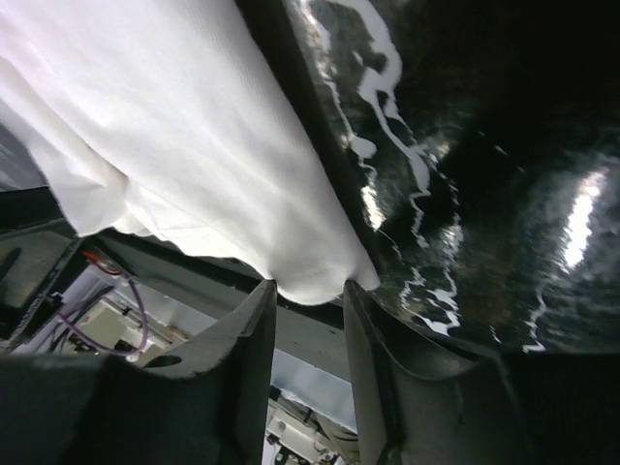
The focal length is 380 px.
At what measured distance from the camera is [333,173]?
0.112 metres

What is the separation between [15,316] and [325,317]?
0.600 ft

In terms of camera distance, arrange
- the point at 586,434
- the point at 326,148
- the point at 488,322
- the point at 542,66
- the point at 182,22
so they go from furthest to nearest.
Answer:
the point at 488,322 > the point at 326,148 > the point at 182,22 > the point at 542,66 > the point at 586,434

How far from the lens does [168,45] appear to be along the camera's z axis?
8.9cm

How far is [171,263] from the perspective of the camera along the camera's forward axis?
0.323m

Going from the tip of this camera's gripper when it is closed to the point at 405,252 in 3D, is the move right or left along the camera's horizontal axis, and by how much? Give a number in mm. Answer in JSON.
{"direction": "right", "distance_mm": 32}

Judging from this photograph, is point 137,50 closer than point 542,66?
No

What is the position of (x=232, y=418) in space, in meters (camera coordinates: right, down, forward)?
(-0.013, 0.030, 0.061)

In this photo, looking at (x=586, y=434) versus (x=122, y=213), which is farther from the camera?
(x=122, y=213)

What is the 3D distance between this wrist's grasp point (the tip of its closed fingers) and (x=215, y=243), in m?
0.048

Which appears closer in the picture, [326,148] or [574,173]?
[574,173]

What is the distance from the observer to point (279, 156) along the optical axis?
0.106 meters

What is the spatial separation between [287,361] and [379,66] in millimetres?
384

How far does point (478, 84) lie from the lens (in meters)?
0.069

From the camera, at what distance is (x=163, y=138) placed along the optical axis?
0.397 ft

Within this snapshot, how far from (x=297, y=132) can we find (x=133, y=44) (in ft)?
0.153

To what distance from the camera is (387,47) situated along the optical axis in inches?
2.83

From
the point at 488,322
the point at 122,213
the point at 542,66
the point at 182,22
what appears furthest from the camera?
the point at 122,213

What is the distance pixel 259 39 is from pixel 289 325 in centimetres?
22.1

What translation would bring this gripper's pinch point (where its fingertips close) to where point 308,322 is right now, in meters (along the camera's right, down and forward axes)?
(-0.002, 0.037, 0.101)

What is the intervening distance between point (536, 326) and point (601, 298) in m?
0.029

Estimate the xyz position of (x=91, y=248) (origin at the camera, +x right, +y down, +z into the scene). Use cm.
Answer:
(-26.0, 1.4, 44.0)

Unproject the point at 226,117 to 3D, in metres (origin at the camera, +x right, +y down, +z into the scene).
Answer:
(-0.023, -0.032, 0.100)

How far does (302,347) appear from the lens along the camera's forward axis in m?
0.309

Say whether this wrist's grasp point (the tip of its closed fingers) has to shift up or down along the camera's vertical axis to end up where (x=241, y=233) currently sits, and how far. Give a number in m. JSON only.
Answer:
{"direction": "up", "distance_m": 0.020}

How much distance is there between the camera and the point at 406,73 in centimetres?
7.4

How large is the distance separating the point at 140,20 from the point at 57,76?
2.04 inches
